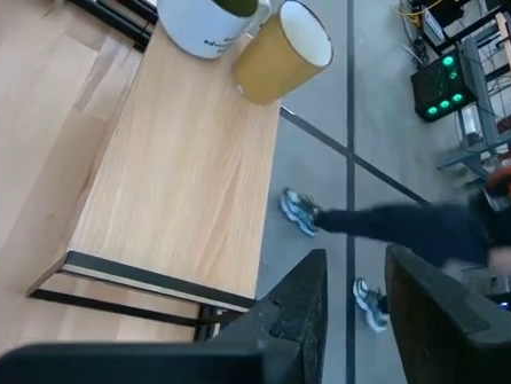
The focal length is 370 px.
Q: What would it take, sideways and vertically, for the arm to point at the yellow mug? Reply in plain English.
A: 4.2 centimeters left and 6.6 centimeters up to line up with the yellow mug.
Q: What's the range from the camera to the yellow mug? Reply in plain English.
A: About 45.2 centimeters.
